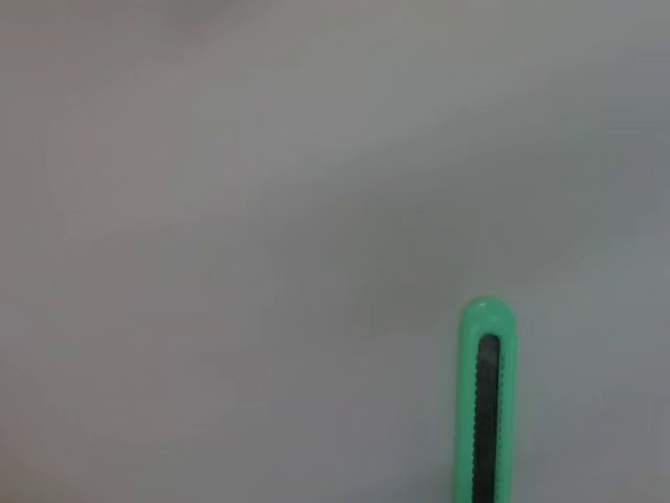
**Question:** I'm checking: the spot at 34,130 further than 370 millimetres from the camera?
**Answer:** No.

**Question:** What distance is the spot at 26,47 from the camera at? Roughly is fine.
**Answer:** 186 millimetres.

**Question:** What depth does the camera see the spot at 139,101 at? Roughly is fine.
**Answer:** 187 millimetres.

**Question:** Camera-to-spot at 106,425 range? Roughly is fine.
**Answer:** 195 millimetres.

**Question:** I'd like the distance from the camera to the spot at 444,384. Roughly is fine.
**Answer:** 191 millimetres.

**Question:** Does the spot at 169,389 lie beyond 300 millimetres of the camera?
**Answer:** No.

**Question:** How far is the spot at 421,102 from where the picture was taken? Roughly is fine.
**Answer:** 184 millimetres.

